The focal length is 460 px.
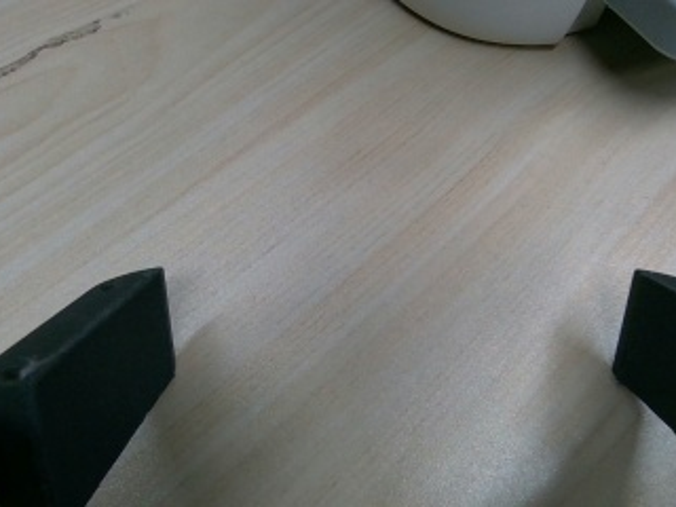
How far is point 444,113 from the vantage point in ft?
0.423

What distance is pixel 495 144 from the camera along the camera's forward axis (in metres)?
0.124

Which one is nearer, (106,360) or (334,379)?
(106,360)

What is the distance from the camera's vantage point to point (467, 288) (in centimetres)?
10.5

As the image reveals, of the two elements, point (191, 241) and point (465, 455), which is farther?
point (191, 241)

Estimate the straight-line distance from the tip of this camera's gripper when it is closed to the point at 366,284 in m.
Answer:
0.009

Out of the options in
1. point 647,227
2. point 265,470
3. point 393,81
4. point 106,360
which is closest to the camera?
point 106,360

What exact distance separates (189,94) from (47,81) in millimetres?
44

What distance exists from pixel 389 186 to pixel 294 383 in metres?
0.054

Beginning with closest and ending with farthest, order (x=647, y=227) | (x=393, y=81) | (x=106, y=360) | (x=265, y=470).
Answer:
1. (x=106, y=360)
2. (x=265, y=470)
3. (x=647, y=227)
4. (x=393, y=81)

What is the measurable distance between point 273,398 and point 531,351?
0.056m

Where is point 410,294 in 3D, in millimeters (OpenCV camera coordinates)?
(17, 9, 104)

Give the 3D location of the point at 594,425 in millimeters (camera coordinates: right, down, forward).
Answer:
(52, 35, 91)

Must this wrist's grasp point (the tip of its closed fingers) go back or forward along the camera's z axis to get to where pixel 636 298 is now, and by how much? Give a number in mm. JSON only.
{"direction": "back", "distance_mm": 32}

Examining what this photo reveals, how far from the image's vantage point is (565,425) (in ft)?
0.299

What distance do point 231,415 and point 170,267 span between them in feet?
0.125

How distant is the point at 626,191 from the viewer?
0.116m

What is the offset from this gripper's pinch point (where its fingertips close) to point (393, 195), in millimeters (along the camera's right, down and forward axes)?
(1, -21, 5)

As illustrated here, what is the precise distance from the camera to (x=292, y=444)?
3.58 inches

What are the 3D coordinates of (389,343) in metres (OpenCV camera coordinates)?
(0.011, 0.020, 0.100)

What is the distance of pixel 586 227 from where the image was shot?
4.38 inches

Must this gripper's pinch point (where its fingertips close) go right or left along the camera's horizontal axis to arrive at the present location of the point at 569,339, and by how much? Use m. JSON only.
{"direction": "right", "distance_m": 0.037}

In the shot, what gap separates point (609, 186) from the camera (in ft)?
0.382

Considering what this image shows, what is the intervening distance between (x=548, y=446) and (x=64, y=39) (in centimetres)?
17.7

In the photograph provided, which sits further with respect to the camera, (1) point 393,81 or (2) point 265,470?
(1) point 393,81

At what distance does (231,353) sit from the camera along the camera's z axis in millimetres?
99

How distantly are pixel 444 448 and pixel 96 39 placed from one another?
0.155 meters
